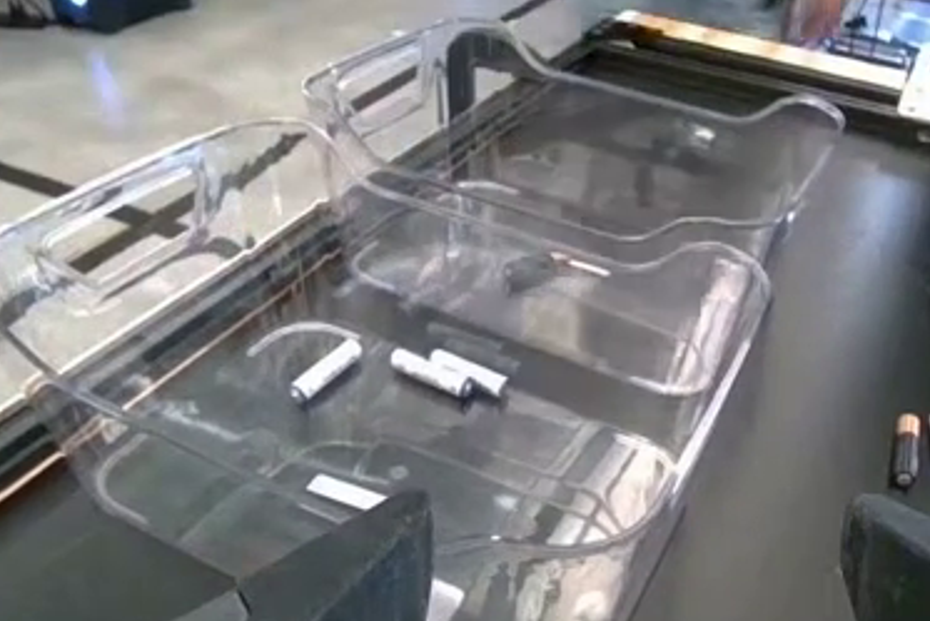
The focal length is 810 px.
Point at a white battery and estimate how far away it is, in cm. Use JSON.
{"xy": [337, 362], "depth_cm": 37.8}
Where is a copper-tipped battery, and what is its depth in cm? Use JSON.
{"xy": [906, 432], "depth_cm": 38.2}
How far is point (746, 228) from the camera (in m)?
0.481
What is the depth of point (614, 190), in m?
0.529
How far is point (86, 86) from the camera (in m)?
2.548
